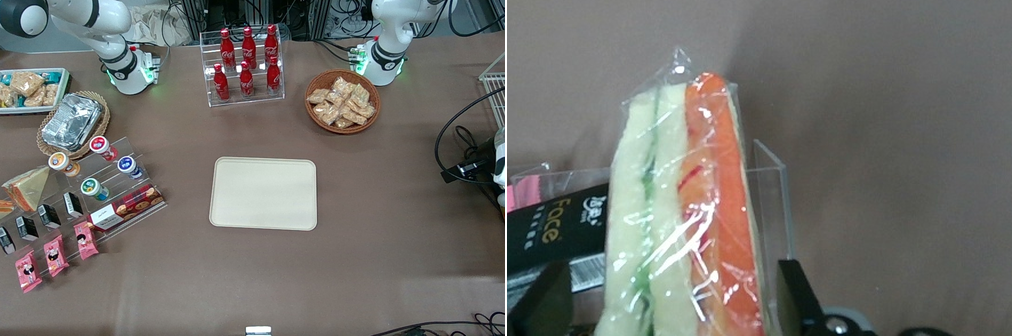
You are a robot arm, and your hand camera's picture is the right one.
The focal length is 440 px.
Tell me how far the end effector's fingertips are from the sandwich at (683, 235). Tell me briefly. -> Straight-line range from the fingertips to the sandwich at (683, 235): 2.2 cm.
